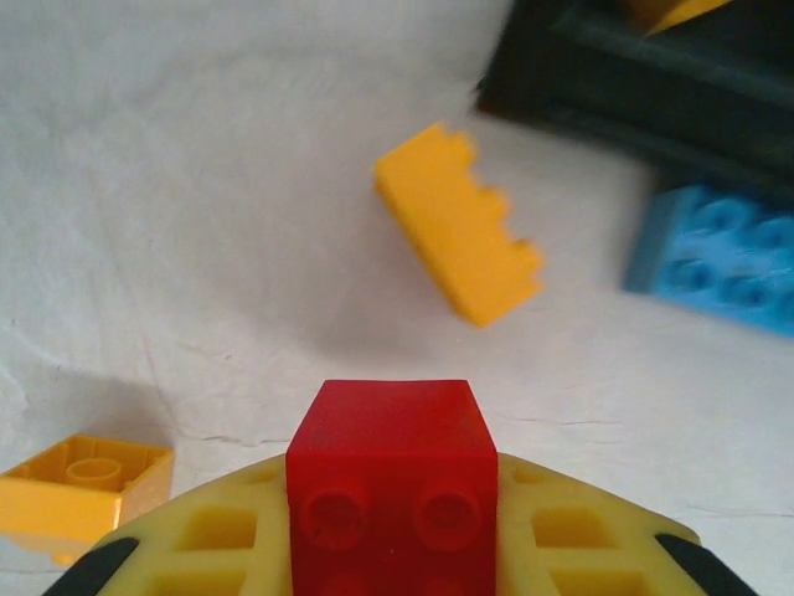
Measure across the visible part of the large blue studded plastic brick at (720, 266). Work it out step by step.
Real size: about 3.1 cm
Edge pixels: (707, 312), (740, 198)
Size in the image = sqrt((740 - 707)^2 + (312 - 198)^2) = 119 px
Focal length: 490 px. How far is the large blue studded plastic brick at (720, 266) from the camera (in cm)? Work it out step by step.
Depth = focal length * real size / size in the image = 490 * 3.1 / 119 = 12.8 cm
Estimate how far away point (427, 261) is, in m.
0.129
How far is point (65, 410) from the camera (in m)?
0.149
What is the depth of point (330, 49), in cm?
14.4
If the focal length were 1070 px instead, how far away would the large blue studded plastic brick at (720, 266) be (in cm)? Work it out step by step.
Depth = focal length * real size / size in the image = 1070 * 3.1 / 119 = 27.9 cm
